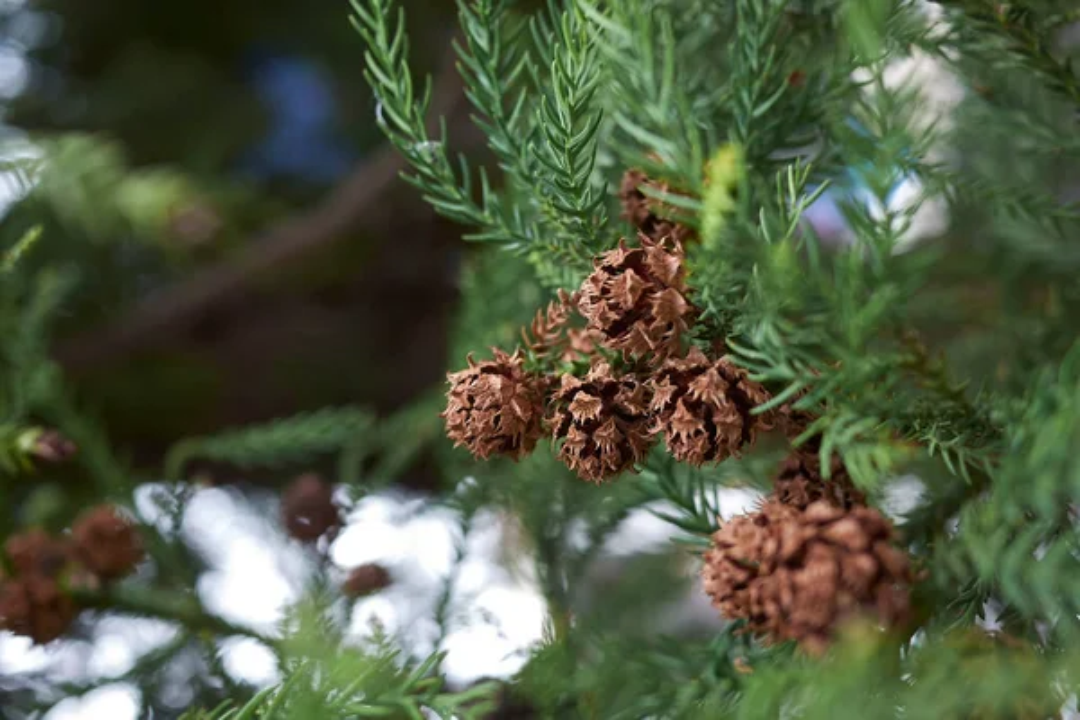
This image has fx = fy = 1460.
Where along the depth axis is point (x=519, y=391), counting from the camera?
about 24.6 cm
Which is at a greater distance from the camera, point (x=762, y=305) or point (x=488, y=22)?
point (x=488, y=22)
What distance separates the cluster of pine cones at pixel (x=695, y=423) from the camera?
about 22.8 cm
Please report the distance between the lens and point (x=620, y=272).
about 23.4 cm
